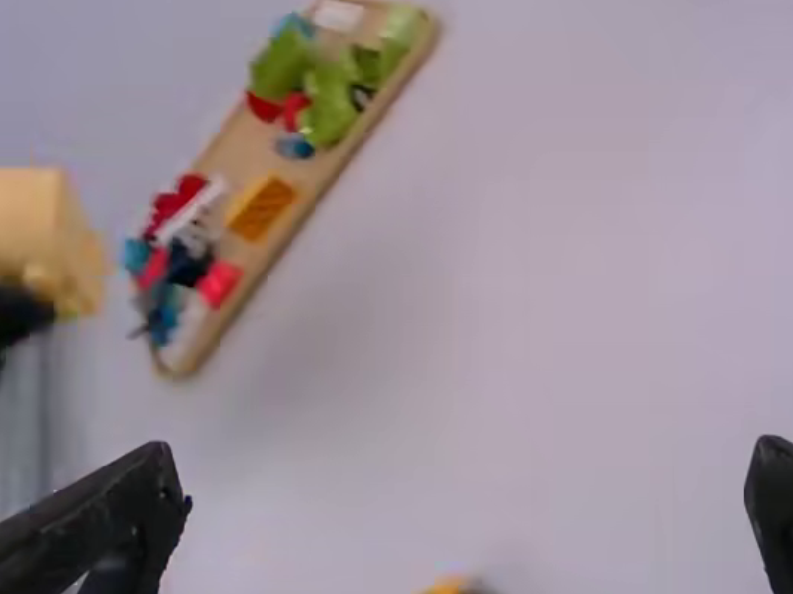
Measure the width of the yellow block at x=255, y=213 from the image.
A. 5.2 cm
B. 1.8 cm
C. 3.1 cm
C.
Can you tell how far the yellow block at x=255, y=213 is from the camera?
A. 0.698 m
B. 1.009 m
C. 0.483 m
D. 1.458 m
C.
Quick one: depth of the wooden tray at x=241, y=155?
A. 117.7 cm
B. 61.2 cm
B.
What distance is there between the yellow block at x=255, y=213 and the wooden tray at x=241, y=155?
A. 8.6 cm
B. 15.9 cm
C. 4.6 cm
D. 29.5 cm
B.
